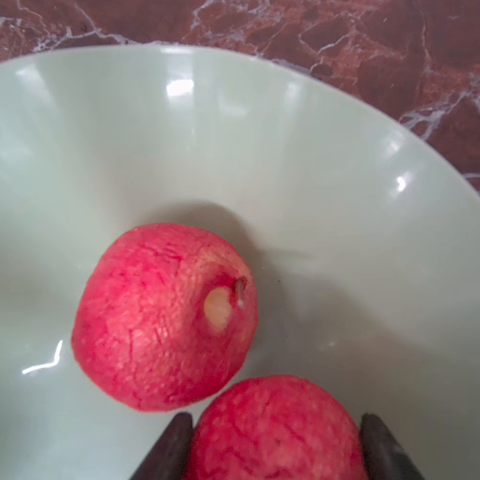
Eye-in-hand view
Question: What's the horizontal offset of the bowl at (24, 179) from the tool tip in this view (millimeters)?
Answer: Left 77 mm

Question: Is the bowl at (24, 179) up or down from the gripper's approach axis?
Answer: Up

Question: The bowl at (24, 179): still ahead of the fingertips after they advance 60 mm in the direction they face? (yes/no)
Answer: No

